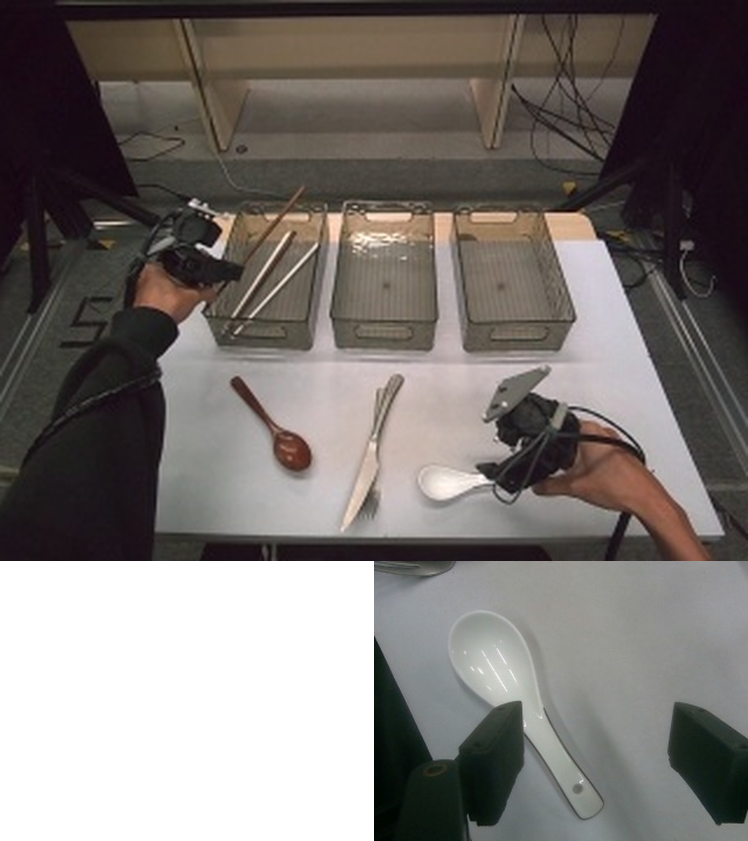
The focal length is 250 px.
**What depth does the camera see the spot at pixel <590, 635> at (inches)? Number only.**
7

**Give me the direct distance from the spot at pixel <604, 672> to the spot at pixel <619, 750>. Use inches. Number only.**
2

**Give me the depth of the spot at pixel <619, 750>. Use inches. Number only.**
6

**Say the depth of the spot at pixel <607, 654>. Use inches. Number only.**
6

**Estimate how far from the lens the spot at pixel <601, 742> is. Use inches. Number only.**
6

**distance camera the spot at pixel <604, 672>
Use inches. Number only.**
6

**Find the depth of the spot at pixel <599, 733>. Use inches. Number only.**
6

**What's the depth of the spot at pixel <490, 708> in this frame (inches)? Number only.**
6

